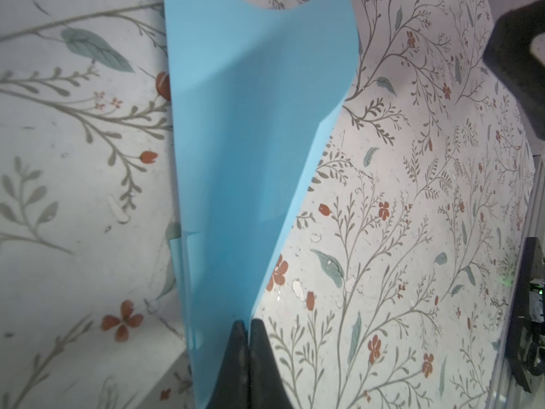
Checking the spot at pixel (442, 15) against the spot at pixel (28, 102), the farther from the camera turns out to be the spot at pixel (442, 15).
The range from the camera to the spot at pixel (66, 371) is 0.068 metres.
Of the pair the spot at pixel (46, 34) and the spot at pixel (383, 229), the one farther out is the spot at pixel (383, 229).
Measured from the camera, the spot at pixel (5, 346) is 0.060 metres away.
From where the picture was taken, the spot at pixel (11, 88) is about 0.065 metres away.
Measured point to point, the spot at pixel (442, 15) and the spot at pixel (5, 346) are 0.423 metres apart.
